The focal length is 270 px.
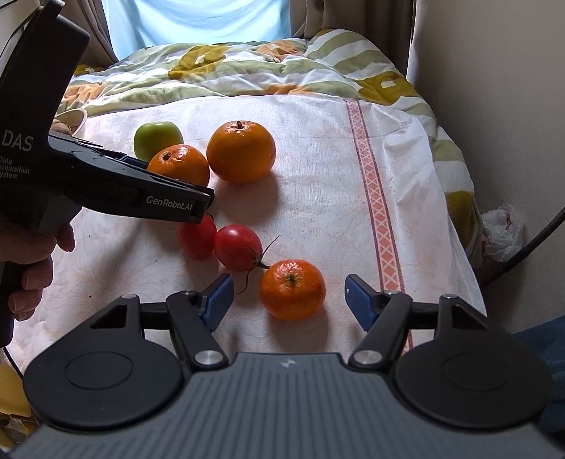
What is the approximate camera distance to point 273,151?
0.224 metres

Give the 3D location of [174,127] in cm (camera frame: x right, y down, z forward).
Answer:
(-10.6, -9.9, 23.7)

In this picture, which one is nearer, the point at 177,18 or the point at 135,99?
the point at 135,99

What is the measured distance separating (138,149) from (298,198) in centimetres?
16.4

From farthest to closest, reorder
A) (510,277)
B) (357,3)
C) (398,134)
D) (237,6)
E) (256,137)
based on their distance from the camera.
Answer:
(237,6)
(357,3)
(510,277)
(398,134)
(256,137)

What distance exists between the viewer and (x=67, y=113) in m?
0.326

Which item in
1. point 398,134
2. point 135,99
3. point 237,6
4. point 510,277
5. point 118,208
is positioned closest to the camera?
point 118,208

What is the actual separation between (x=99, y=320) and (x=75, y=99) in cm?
126.9

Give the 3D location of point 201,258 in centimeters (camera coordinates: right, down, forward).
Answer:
(-5.8, 2.1, 18.7)

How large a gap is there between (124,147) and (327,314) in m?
0.303

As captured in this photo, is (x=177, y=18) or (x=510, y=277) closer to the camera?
(x=510, y=277)

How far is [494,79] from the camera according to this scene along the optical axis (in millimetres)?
506

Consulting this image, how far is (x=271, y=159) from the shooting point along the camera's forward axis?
22.6 centimetres

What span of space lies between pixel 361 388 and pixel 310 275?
4.19 inches

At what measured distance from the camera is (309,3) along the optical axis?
85.2 cm

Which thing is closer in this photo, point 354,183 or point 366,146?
point 354,183

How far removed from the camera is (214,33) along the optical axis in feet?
3.922

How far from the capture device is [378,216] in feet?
0.702

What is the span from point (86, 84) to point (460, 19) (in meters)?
1.583

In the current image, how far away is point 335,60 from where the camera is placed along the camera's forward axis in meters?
0.867

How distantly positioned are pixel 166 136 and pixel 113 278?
13.8cm

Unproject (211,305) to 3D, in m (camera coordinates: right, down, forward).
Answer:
(-0.027, 0.029, 0.097)

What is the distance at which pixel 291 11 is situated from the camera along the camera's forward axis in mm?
983
